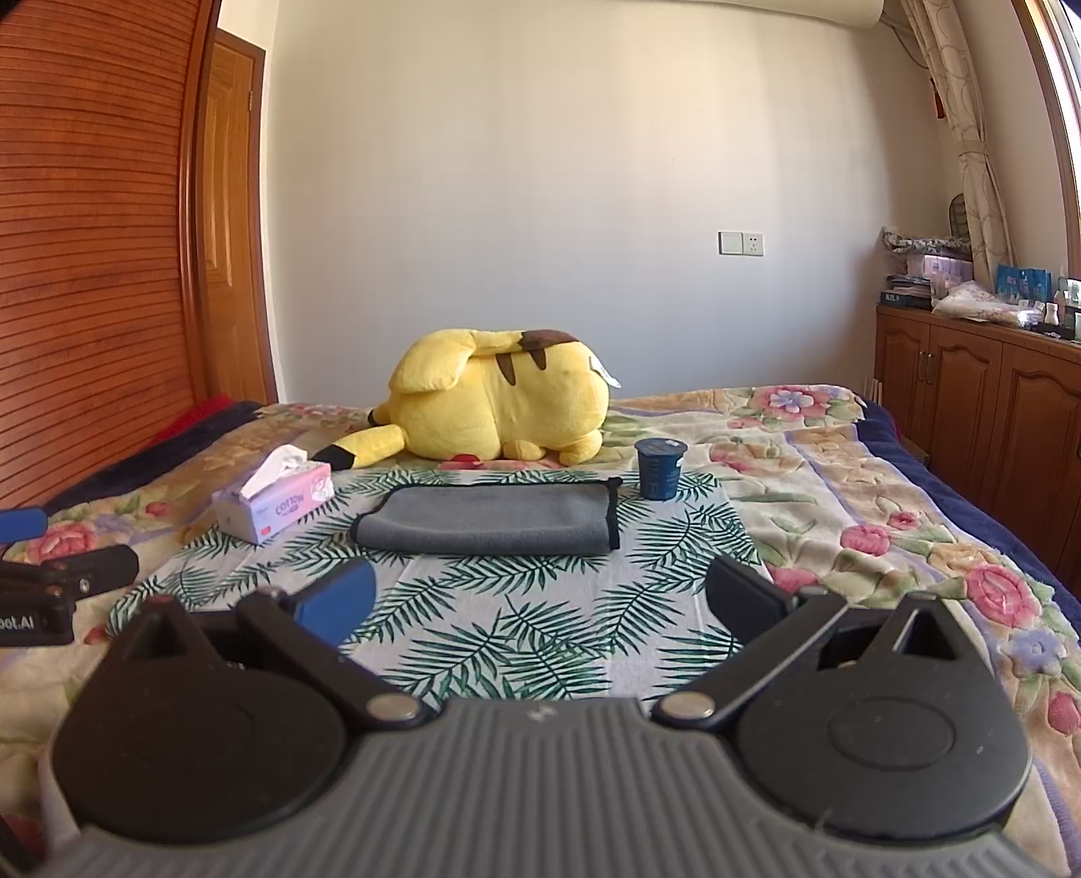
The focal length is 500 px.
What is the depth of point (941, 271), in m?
1.21
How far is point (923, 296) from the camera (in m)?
1.27
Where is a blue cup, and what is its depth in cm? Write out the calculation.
Position in the image: (659, 455)
Edge pixels: (661, 437), (661, 500)
Size in pixels = 500 - 437 = 63 px
Real size ≈ 7.9 cm
Depth = focal length * real size / size in pixels = 500 * 7.9 / 63 = 62.7 cm
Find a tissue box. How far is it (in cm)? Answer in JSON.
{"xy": [253, 519], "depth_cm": 51.0}
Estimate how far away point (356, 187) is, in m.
1.68
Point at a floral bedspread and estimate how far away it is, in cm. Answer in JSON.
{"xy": [827, 513], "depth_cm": 58.0}
